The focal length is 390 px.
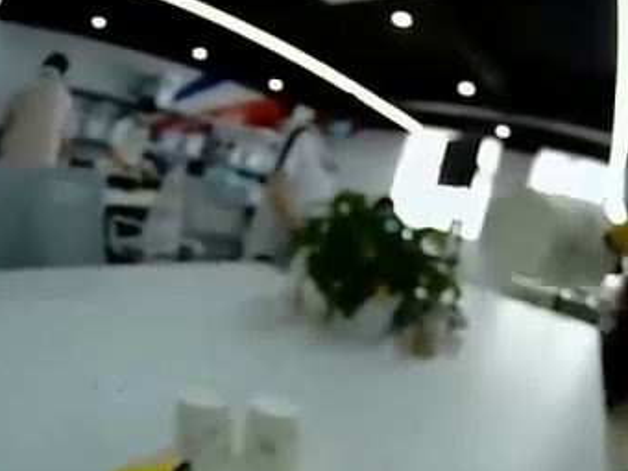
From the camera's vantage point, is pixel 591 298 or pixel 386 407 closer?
pixel 386 407

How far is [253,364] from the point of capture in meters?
0.616

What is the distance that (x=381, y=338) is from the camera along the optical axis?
862 mm

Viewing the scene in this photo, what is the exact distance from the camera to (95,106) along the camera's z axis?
404.1 cm

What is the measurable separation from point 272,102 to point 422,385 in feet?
18.977

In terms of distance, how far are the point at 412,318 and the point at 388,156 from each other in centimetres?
509.5

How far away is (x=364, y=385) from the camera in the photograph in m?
0.616

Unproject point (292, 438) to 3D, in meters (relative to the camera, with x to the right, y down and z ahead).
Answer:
(-0.028, 0.195, 0.350)

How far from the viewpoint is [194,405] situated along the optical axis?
330 millimetres

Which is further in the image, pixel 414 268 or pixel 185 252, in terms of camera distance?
pixel 185 252

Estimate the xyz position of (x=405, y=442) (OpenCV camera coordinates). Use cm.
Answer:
(11.3, 27.3, 45.9)

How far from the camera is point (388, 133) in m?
5.747

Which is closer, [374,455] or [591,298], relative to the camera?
[374,455]

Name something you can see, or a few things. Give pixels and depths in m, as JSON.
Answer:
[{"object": "potted green plant", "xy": [374, 268], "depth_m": 0.777}]

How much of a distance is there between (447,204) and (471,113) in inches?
49.80

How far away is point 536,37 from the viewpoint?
2.698 metres

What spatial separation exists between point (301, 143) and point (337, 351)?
1117 mm

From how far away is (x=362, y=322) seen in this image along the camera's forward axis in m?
0.837
